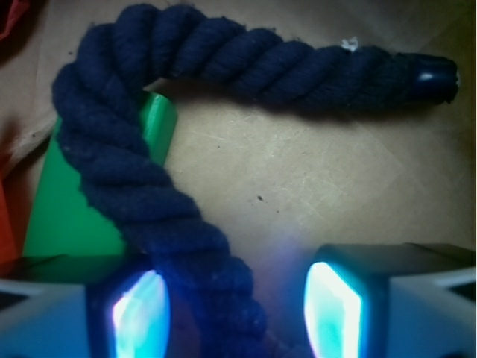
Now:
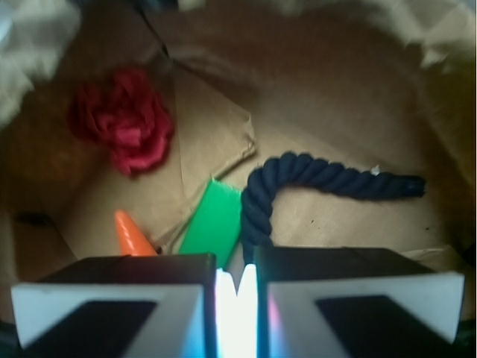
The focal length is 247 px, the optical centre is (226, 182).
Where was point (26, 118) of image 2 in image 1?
out of view
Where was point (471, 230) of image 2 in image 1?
out of view
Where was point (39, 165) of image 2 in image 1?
out of view
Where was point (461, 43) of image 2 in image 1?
out of view
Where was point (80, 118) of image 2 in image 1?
out of view
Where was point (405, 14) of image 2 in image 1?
out of view
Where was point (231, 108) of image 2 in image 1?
out of view
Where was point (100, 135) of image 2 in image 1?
out of view
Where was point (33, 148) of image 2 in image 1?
out of view
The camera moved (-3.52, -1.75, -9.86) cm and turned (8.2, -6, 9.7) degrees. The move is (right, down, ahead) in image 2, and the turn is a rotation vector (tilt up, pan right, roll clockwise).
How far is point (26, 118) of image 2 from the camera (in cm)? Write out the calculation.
Same point in image 1: out of view, so can't triangulate
Depth by eye ≈ 12.6 cm
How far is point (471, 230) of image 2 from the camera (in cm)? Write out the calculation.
Same point in image 1: out of view, so can't triangulate
Depth by eye ≈ 12.4 cm
